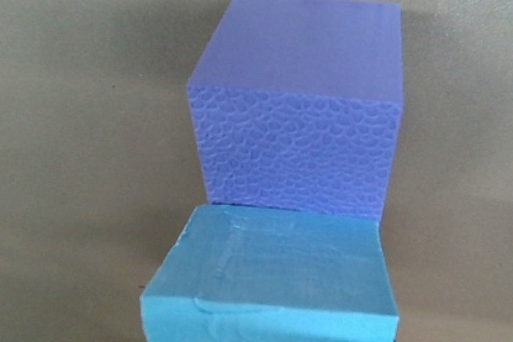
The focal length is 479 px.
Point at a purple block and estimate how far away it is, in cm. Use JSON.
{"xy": [298, 118], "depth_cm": 12.7}
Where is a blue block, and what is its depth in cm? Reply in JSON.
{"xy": [268, 315], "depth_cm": 10.9}
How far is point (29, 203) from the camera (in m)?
0.245
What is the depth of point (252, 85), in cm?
12.5
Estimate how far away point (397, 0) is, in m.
0.191
